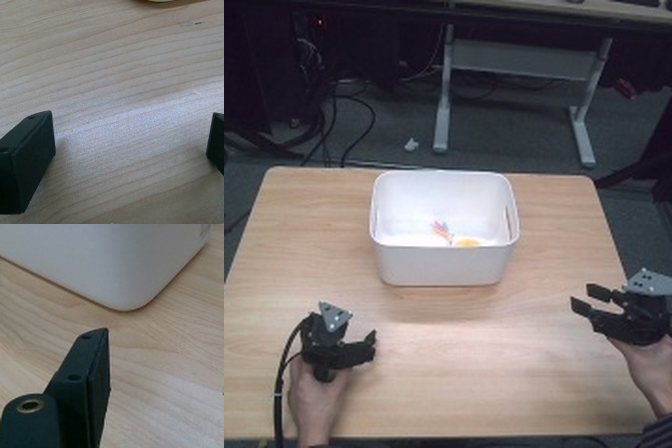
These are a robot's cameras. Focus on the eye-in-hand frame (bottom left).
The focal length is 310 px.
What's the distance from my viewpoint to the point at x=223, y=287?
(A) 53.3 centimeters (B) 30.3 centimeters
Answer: B
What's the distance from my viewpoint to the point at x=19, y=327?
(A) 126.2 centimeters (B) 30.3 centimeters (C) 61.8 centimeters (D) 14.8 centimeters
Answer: B
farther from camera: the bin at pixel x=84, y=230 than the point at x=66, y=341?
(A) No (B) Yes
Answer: A
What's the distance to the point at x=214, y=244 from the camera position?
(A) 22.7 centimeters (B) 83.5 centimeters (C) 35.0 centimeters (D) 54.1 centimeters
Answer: C
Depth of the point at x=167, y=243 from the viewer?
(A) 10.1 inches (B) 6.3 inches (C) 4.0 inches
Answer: A
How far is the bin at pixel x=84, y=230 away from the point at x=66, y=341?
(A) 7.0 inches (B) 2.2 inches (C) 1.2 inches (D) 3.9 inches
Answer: D
